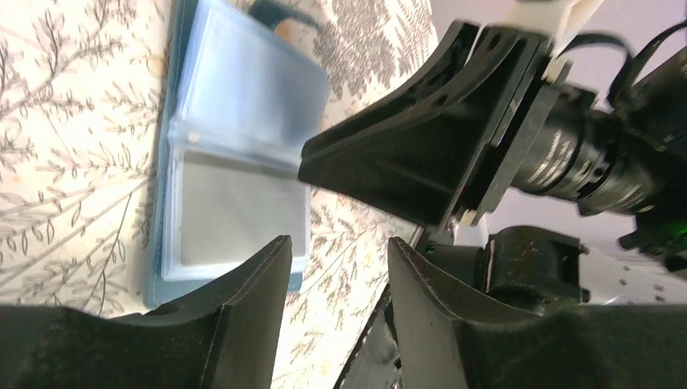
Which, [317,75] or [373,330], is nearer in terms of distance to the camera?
[317,75]

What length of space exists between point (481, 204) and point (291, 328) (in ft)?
0.47

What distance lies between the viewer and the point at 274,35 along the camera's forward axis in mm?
194

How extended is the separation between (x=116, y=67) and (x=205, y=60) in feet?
0.12

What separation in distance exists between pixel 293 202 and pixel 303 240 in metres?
0.03

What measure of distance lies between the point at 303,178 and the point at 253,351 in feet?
0.35

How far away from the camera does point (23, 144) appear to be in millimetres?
120

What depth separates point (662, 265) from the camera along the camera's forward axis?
0.21m

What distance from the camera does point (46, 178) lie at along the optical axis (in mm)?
125

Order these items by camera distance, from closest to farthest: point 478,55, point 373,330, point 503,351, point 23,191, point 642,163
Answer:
point 503,351, point 23,191, point 478,55, point 642,163, point 373,330

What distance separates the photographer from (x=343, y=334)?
277 mm

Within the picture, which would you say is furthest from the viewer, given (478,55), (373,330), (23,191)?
(373,330)

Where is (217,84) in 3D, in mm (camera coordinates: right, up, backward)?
(-61, 53, -168)

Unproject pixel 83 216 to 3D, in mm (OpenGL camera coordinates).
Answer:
(-101, -9, -134)

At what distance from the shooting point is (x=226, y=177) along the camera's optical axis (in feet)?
0.59

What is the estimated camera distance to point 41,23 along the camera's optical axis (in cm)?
12.6

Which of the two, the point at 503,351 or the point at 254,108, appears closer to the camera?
the point at 503,351

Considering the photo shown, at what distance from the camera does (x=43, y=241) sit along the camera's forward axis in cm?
12.4

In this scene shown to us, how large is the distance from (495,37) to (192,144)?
0.472ft

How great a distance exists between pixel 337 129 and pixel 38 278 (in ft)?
0.48

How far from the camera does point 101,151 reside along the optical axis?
0.14 m

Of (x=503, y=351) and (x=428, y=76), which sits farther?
(x=428, y=76)

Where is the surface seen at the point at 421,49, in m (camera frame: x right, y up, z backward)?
(0.099, 0.182, -0.439)
